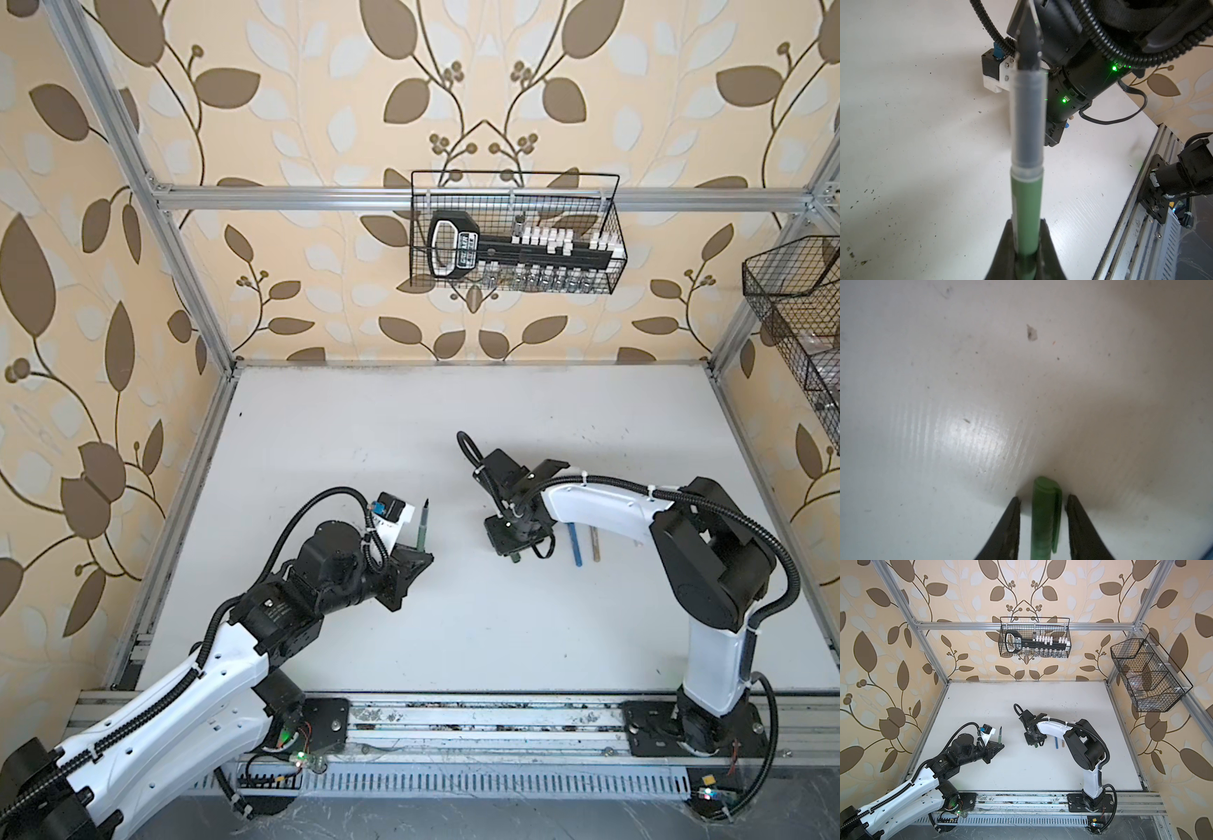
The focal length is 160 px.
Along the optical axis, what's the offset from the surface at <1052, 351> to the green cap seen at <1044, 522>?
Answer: 2.0 cm
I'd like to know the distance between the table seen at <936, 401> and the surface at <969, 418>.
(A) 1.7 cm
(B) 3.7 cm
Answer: A
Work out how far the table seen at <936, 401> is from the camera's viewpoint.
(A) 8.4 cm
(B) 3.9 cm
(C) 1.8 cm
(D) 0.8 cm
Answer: A
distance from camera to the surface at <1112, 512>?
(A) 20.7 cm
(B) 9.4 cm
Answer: B
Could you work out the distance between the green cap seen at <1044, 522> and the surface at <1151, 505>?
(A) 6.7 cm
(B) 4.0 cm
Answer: A
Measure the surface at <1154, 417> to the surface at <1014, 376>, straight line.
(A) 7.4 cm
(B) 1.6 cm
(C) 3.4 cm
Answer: A
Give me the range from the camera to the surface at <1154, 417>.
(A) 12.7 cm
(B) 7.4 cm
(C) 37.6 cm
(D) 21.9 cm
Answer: B
